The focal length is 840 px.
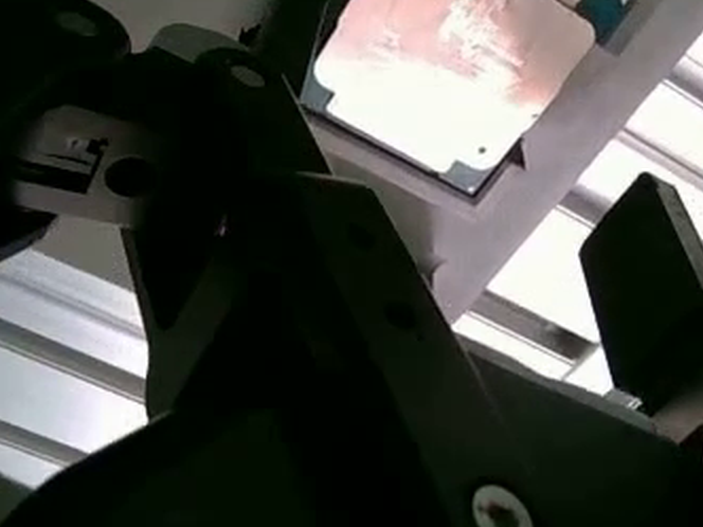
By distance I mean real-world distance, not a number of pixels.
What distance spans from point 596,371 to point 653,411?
11.8cm

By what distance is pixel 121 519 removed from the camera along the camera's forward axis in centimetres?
6.4

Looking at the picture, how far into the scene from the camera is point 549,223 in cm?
20.3

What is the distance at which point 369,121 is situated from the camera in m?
0.17

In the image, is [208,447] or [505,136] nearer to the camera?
[208,447]

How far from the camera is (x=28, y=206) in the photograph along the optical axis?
0.10 metres

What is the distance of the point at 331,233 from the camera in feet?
0.29

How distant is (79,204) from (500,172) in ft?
0.31

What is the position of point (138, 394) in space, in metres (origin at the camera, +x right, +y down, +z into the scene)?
(-0.061, 0.037, 0.254)

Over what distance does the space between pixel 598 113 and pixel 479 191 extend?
0.03 metres

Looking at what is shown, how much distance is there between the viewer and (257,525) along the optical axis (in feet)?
0.22

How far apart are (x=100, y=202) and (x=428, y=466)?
57 mm

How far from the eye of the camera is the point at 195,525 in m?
0.07

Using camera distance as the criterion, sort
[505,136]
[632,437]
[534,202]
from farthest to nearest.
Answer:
1. [534,202]
2. [505,136]
3. [632,437]

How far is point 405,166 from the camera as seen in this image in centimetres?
17.3

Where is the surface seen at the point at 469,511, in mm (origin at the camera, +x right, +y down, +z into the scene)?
(9, 19, 67)

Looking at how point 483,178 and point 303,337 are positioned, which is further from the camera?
point 483,178

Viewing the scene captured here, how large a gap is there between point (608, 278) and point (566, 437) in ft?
0.21

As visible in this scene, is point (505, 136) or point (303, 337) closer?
point (303, 337)

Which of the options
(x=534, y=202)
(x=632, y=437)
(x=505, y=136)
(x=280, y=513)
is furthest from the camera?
(x=534, y=202)

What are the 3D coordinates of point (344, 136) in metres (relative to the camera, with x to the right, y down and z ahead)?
(-0.001, -0.026, 0.170)

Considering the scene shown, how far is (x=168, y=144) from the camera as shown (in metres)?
0.11

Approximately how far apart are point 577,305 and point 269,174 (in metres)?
0.14
